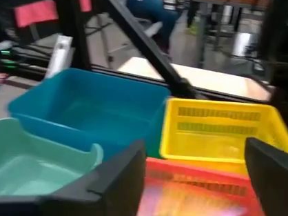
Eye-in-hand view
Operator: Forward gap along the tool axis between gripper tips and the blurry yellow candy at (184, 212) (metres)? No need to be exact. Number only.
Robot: 0.07
